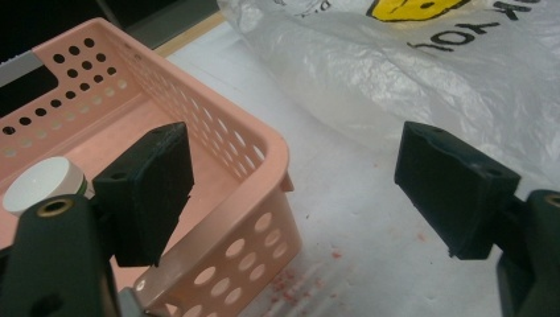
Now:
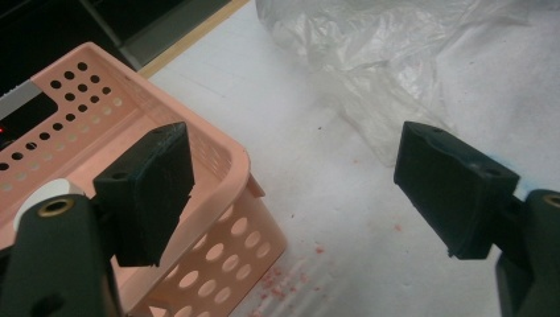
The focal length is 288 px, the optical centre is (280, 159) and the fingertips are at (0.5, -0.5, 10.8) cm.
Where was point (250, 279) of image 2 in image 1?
[262, 280]
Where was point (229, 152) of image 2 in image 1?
[262, 138]
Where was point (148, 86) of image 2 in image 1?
[166, 65]
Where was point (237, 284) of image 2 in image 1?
[248, 285]
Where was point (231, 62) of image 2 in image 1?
[245, 55]
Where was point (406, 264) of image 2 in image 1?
[430, 276]
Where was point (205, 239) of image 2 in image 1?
[228, 233]
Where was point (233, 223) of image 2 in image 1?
[258, 218]
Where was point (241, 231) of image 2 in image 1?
[263, 228]
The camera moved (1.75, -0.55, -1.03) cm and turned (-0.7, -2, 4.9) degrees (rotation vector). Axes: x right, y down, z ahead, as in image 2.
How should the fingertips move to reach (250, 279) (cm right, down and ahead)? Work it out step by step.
Match in image 1: (262, 280)
Lens distortion: small
Corrected for the turn = (262, 280) rotated by (0.7, 2, -4.9) degrees = (282, 276)
Disparity in x = 282 - 250 = 32 px
Pixels from centre = 282 - 280 = 2 px
Depth = (focal length * move right - pixels from centre * move ahead) / disparity = (288 * 1.75 - 2 * (-1.03)) / 32 = (504 - (-2.06)) / 32 = 506.06 / 32 = 15.8 cm
Right of the camera = (x - centre x) * depth / focal length = (250 - 280) * 15.8 / 288 = -1.6 cm
Down from the camera = (y - centre y) * depth / focal length = (279 - 159) * 15.8 / 288 = 6.6 cm
Offset = (right, down, depth) - fingertips = (-1.6, 6.6, 15.8) - (0.5, -0.5, 10.8) = (-2.1, 7.1, 5.0) cm
Is that point where the fingertips would close? no
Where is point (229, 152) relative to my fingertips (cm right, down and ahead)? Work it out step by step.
Match in image 1: (262, 138)
Lens distortion: small
Corrected for the turn = (262, 138) rotated by (0.7, 2, -4.9) degrees = (270, 136)
Disparity in x = 270 - 229 = 41 px
Pixels from centre = 270 - 280 = -10 px
Depth = (focal length * move right - pixels from centre * move ahead) / disparity = (288 * 1.75 - (-10) * (-1.03)) / 41 = (504 - 10.3) / 41 = 493.7 / 41 = 12.0 cm
Right of the camera = (x - centre x) * depth / focal length = (229 - 280) * 12.0 / 288 = -2.1 cm
Down from the camera = (y - centre y) * depth / focal length = (152 - 159) * 12.0 / 288 = -0.3 cm
Offset = (right, down, depth) - fingertips = (-2.1, -0.3, 12.0) - (0.5, -0.5, 10.8) = (-2.6, 0.2, 1.2) cm
Is that point where the fingertips would close? maybe
